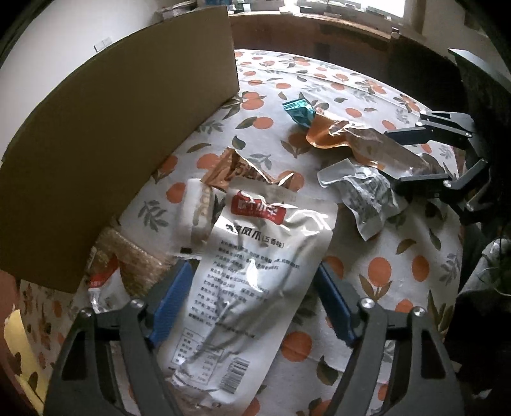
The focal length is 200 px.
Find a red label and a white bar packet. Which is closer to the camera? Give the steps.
Red label: at (258, 208), depth: about 12.9 cm
White bar packet: at (198, 211), depth: about 15.0 cm
Compare the depths: 12.9 < 15.0
Closer to the camera: red label
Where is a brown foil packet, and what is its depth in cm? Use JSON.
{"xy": [246, 170], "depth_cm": 15.8}
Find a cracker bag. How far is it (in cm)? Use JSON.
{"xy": [128, 259], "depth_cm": 13.1}
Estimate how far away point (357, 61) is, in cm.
82.4
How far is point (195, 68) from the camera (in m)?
0.158
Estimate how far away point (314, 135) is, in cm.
16.9
